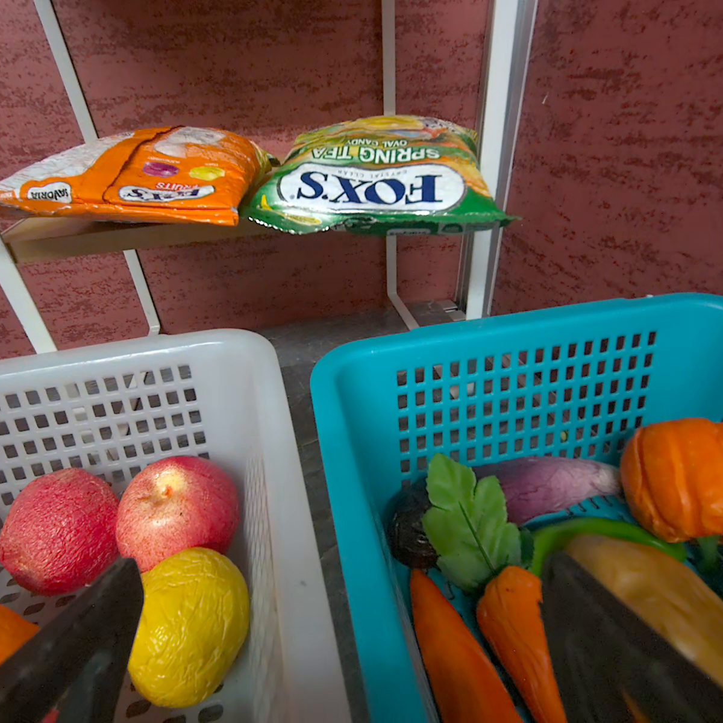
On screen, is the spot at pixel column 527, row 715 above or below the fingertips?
Below.
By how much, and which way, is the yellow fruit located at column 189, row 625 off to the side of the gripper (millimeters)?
Left: 56 mm.
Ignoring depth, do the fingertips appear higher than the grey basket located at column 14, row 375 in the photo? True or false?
False.
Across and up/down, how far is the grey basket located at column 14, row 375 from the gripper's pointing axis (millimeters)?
Left: 175 mm and down: 24 mm.
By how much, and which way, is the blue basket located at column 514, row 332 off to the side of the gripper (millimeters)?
Right: 104 mm.
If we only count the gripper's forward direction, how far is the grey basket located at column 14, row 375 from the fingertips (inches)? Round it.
Approx. 5 in.
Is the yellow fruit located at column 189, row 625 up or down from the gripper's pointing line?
Down.
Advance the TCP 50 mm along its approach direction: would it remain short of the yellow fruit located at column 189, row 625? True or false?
False.
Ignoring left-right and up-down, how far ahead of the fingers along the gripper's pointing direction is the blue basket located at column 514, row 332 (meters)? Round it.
Approx. 0.15 m.
